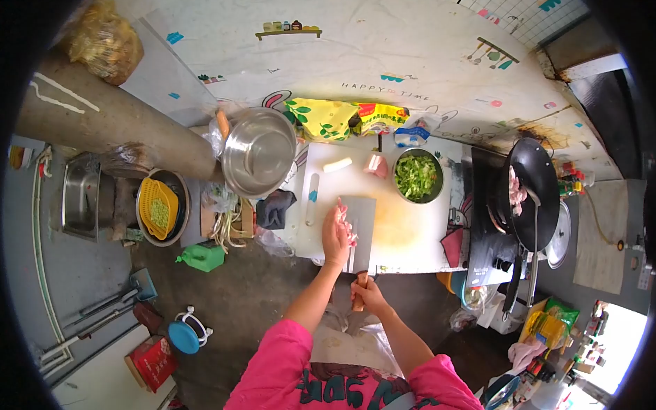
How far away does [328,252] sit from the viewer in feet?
1.673

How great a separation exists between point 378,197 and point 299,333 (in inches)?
15.83

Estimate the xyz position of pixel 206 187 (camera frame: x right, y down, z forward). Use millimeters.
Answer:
(-655, -101, 1036)

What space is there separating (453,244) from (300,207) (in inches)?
18.30

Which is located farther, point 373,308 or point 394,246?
point 394,246

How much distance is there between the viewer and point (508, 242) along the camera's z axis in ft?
1.696

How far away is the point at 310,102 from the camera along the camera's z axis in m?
0.409

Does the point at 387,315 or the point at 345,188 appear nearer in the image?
the point at 387,315

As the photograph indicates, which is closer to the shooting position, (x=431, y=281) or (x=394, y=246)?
(x=394, y=246)

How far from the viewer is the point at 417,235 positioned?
57.7cm

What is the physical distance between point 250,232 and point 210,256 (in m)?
0.276

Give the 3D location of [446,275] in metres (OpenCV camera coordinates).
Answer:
(0.684, 0.402, 1.063)

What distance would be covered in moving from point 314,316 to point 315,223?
0.876ft

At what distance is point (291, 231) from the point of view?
1.926 ft

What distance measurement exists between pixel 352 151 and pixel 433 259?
40.4 cm

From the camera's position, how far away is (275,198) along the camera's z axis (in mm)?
563

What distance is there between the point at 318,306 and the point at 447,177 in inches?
20.68

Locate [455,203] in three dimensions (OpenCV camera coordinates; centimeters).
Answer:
(40.5, -1.1, 60.3)

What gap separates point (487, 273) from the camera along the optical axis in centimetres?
52.3

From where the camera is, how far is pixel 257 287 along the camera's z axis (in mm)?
1222

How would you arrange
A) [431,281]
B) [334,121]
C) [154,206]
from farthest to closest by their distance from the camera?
1. [431,281]
2. [154,206]
3. [334,121]

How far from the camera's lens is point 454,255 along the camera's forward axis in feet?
1.848

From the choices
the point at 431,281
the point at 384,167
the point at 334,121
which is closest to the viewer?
the point at 334,121
